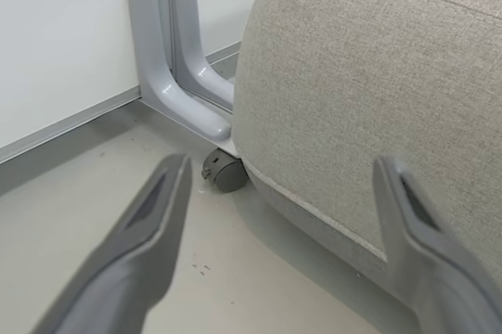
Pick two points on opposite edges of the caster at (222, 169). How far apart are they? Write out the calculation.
Actual size ≈ 6.0 cm
Edge pixels: (207, 157), (242, 185)
Size in the image = sqrt((242 - 207)^2 + (185 - 157)^2) = 45 px
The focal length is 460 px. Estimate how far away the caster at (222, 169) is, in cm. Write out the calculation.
Depth = focal length * actual size / size in the image = 460 * 6.0 / 45 = 61.3 cm
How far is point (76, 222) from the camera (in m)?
0.54
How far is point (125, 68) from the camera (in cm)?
61.5
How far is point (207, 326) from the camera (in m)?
0.46
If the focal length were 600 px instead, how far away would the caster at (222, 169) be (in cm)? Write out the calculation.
Depth = focal length * actual size / size in the image = 600 * 6.0 / 45 = 80.0 cm
